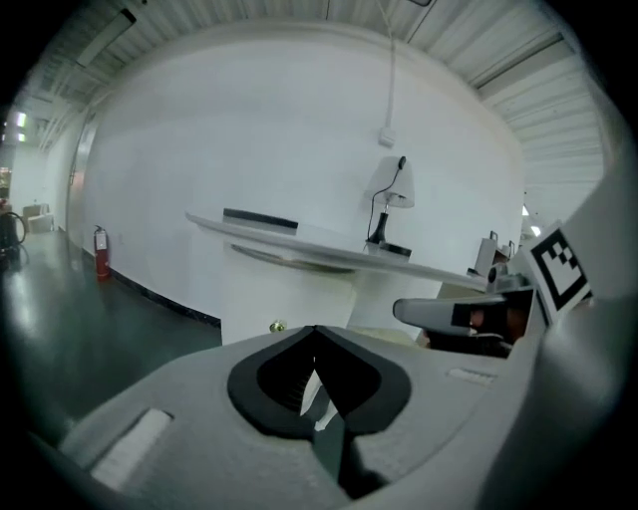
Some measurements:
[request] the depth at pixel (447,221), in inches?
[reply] About 29.7 inches from the camera.
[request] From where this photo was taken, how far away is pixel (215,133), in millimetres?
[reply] It's about 607 millimetres away.
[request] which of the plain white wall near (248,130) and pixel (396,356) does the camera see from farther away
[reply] I'd go with the plain white wall near (248,130).
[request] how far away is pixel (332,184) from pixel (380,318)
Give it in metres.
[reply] About 0.806 metres, straight-line.
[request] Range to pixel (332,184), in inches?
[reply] 27.5 inches or so.
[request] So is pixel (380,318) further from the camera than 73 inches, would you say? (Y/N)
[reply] N
